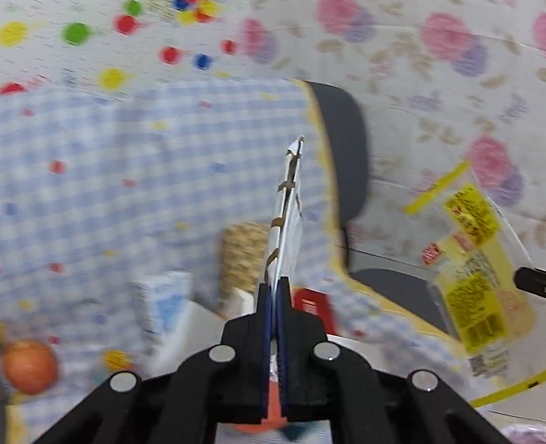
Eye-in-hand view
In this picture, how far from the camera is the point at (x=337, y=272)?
~57.7 cm.
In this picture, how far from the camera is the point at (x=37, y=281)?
~29.0 cm.
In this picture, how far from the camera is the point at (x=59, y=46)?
~37.1 cm.
